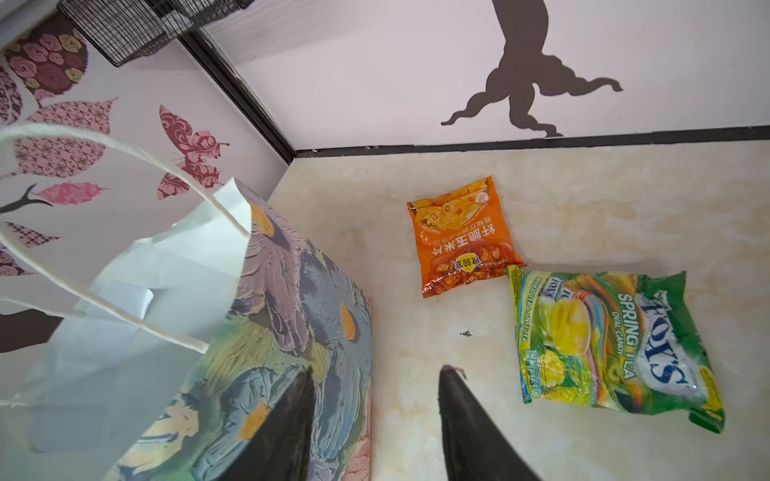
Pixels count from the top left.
Does reaching the green candy packet at (x=604, y=341) with the camera take a longer move than reaching the orange packet at (x=462, y=241)? Answer in JSON.
Answer:
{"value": "no"}
If the camera's far clipping plane were pulled steadily inward, which of the orange packet at (x=462, y=241) or the green candy packet at (x=604, y=341) would get clipped first? Answer in JSON.
Answer:
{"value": "the orange packet"}
Seen from the wrist camera, should the robot steer its gripper left or right to approach the orange packet at (x=462, y=241)? Answer in JSON.
Answer:
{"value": "right"}
Would moving the orange packet at (x=462, y=241) leftward in the camera view bring it horizontally closer to the green candy packet at (x=604, y=341)? Answer in JSON.
Answer:
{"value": "no"}
After mirroring the image top-to-bottom, is the green candy packet at (x=604, y=341) on the left or right side? Answer in JSON.
Answer:
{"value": "right"}
